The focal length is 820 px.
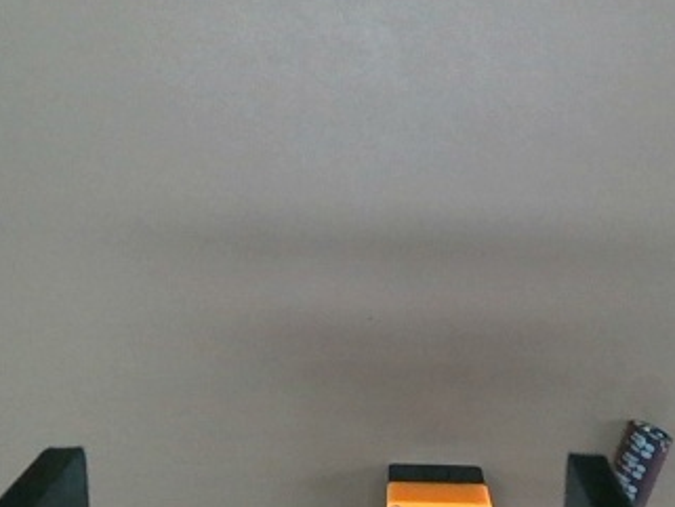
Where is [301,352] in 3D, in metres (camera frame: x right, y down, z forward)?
(-0.026, 0.072, 0.618)

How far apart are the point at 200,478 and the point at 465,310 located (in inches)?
9.38

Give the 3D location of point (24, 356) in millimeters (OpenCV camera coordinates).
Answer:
(-234, 76, 634)

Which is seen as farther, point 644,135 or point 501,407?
point 501,407

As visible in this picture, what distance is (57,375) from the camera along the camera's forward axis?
634mm

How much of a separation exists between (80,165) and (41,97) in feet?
0.19

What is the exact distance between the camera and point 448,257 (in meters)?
0.60

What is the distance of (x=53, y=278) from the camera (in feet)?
2.04

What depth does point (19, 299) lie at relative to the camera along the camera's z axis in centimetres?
62.6

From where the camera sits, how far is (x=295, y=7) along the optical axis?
57.3 cm

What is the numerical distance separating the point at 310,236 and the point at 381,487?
198 mm

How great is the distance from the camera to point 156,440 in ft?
2.09

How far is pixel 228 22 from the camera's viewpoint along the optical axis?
0.58 meters

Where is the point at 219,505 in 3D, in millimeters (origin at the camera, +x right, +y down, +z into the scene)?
(-88, 190, 644)

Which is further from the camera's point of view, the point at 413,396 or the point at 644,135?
the point at 413,396

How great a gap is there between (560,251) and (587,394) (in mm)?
110

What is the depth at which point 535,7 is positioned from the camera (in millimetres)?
560

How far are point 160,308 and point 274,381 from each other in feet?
0.33

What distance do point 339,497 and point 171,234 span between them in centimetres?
23.6

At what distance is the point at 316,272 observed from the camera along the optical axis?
606 millimetres
